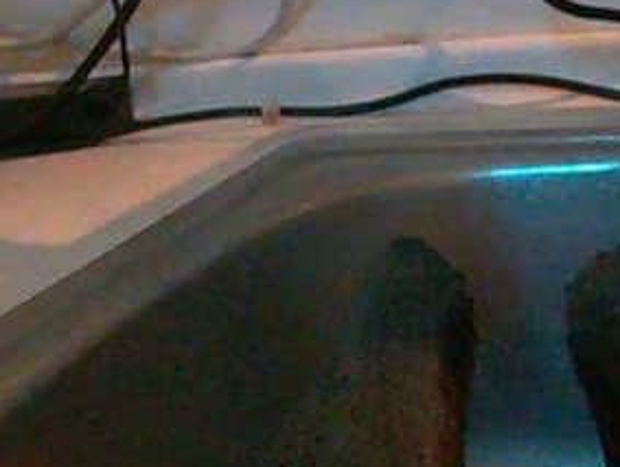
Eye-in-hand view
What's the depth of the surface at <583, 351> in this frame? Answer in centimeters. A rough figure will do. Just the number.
9

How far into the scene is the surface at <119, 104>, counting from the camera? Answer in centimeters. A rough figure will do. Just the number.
57

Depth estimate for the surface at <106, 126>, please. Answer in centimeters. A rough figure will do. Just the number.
56

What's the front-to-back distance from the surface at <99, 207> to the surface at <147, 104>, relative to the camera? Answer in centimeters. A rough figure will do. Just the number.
14

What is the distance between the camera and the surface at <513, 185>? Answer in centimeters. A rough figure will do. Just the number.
40

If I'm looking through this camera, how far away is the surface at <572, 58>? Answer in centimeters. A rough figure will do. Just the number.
45

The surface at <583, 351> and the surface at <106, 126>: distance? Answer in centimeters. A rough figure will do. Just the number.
50

